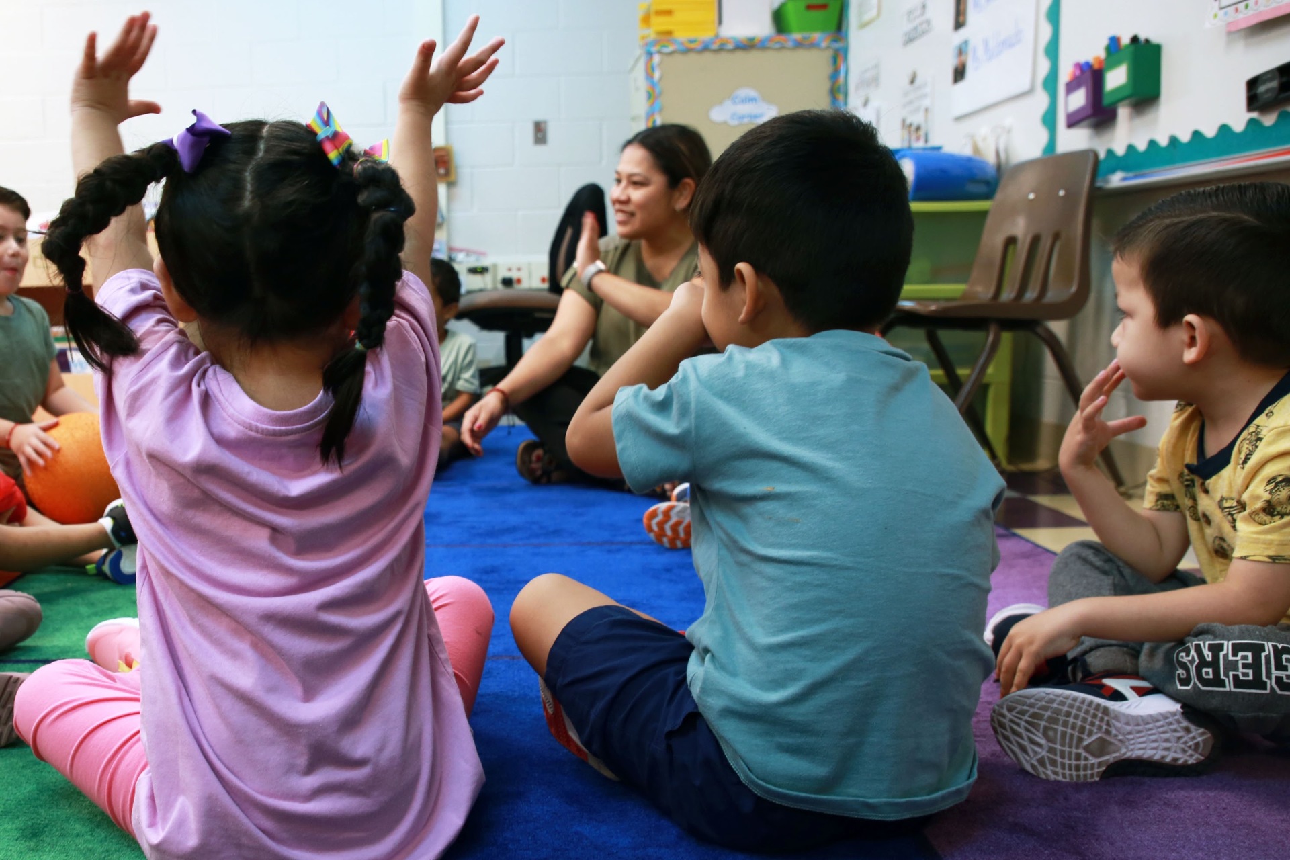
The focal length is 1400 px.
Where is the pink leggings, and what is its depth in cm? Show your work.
Pixel: (110, 704)
Opposite edges: (29, 743), (489, 623)
Size in pixels = √((489 − 29)² + (743 − 623)²) = 475 px
Real size ≈ 42.9 cm
Depth = focal length × real size / size in pixels = 1400 × 42.9 / 475 = 126.4 cm
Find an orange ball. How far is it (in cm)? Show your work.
Pixel: (74, 474)
Opposite edges: (64, 524), (82, 413)
Size in pixels = √((82 − 64)² + (524 − 413)²) = 112 px
Real size ≈ 16.5 cm
Depth = focal length × real size / size in pixels = 1400 × 16.5 / 112 = 206.2 cm
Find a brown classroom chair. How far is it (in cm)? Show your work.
Pixel: (1022, 276)
Opposite edges: (965, 418), (1068, 152)
Size in pixels = √((1068 − 965)² + (418 − 152)²) = 285 px
Real size ≈ 51.2 cm
Depth = focal length × real size / size in pixels = 1400 × 51.2 / 285 = 251.5 cm
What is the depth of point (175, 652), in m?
1.140
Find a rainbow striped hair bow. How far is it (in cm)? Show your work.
Pixel: (339, 138)
Opposite edges: (308, 121), (387, 160)
Size in pixels = √((387 − 308)² + (160 − 121)²) = 88 px
Real size ≈ 7.1 cm
Depth = focal length × real size / size in pixels = 1400 × 7.1 / 88 = 113.0 cm
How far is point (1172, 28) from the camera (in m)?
2.198
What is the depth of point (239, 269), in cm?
112.0
